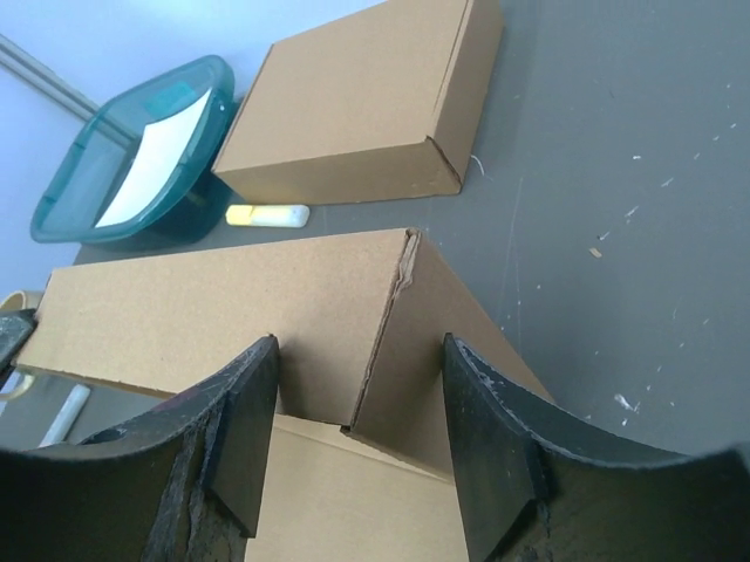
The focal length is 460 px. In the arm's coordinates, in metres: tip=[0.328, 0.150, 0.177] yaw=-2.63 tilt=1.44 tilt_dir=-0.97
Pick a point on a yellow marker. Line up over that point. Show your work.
Yellow marker: pixel (240, 216)
Spot straight below the gripper: (363, 347)
Offset right in the picture ≈ -0.251 m
Offset up in the picture ≈ 0.261 m
Picture right, in the arm's axes = (cos(yaw), sin(yaw)) = (cos(-2.63), sin(-2.63)) = (-0.872, -0.490)
Picture up, in the arm's axes = (-sin(yaw), cos(yaw)) = (0.490, -0.872)
Move = offset right × picture right + offset up × picture up = -0.251 × (-0.872, -0.490) + 0.261 × (0.490, -0.872) = (0.347, -0.105) m
Target = tip + move = (0.328, 0.150) + (0.347, -0.105) = (0.675, 0.045) m
Length of the move = √(0.347² + (-0.105)²) = 0.363 m
Lined up before moving (within 0.02 m)? 0.363 ≥ 0.02, so no
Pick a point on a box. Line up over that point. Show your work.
Box: pixel (360, 110)
Spot straight below the gripper: (363, 347)
Offset right in the picture ≈ -0.067 m
Offset up in the picture ≈ 0.264 m
Picture right, in the arm's axes = (cos(yaw), sin(yaw)) = (cos(-2.63), sin(-2.63)) = (-0.872, -0.490)
Picture up, in the arm's axes = (-sin(yaw), cos(yaw)) = (0.490, -0.872)
Move = offset right × picture right + offset up × picture up = -0.067 × (-0.872, -0.490) + 0.264 × (0.490, -0.872) = (0.188, -0.197) m
Target = tip + move = (0.328, 0.150) + (0.188, -0.197) = (0.516, -0.047) m
Length of the move = √(0.188² + (-0.197)²) = 0.272 m
Lined up before moving (within 0.02 m)? 0.272 ≥ 0.02, so no
